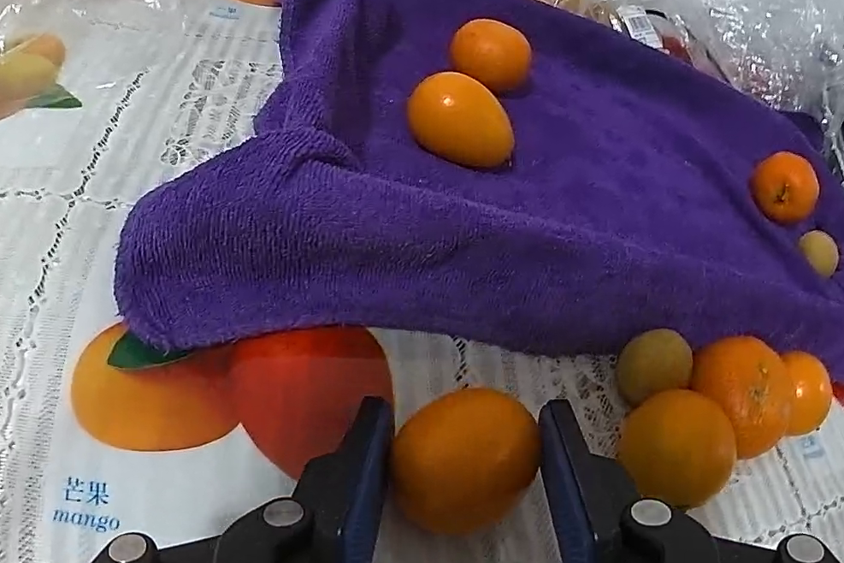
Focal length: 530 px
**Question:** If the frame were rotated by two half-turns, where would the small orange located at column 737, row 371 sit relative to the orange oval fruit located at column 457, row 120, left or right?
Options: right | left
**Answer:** right

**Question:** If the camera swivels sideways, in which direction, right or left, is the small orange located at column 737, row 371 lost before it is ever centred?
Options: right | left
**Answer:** left

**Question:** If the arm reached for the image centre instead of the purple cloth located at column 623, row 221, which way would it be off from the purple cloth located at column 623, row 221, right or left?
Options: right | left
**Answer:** left

